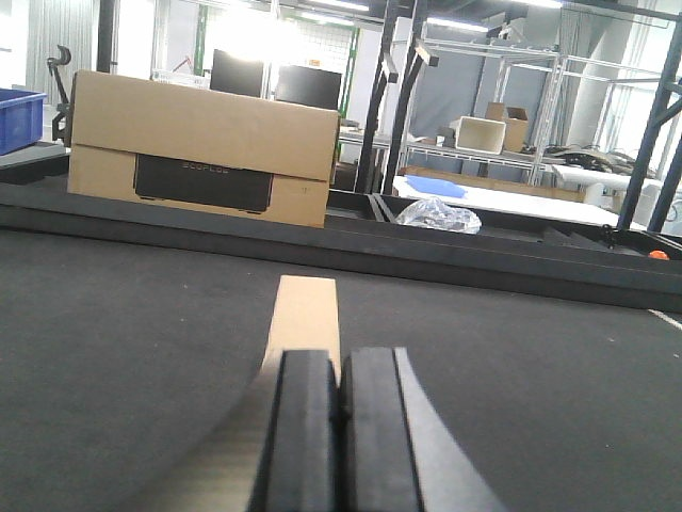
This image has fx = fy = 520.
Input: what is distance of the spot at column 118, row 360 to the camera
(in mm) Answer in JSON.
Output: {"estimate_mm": 601}
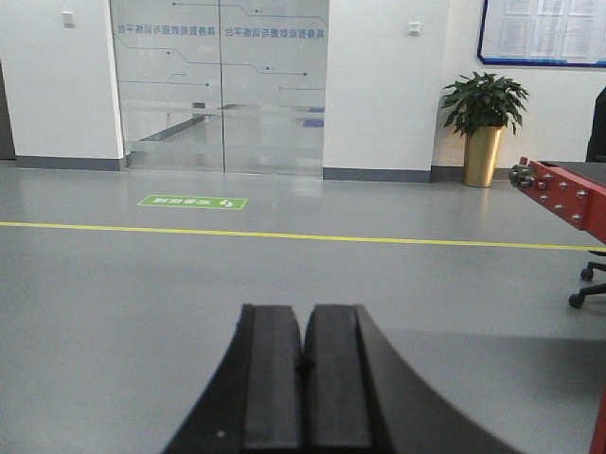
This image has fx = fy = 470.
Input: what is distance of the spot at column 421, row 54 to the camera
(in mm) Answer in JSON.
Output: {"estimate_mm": 3754}
